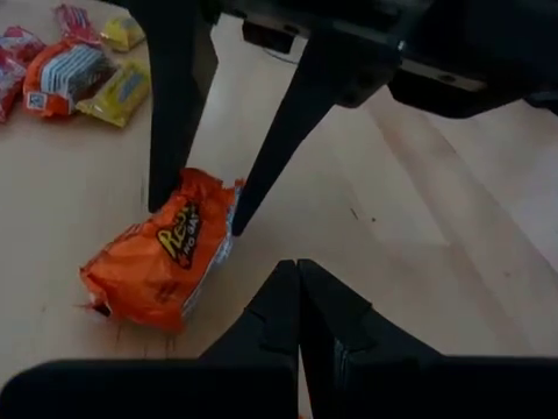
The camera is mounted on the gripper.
In camera coordinates, point (x=241, y=204) has a depth of 14 centimeters.
Relative to the camera, point (x=181, y=275) sits at a depth of 12 centimeters.
Point (x=267, y=153) lies at roughly 13 centimeters from the camera.
The estimated depth of point (x=14, y=153) from the camera is 16 centimeters.
